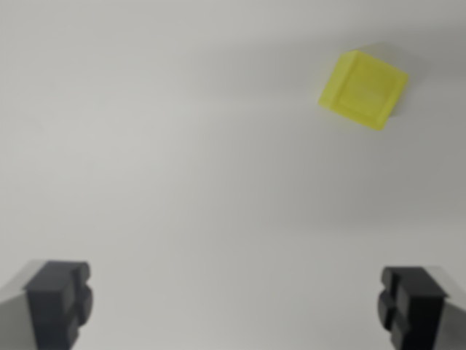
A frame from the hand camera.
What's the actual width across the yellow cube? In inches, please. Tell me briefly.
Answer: About 2.5 inches, judging by the image.
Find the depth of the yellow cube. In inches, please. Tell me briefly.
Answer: Somewhere near 12.9 inches.
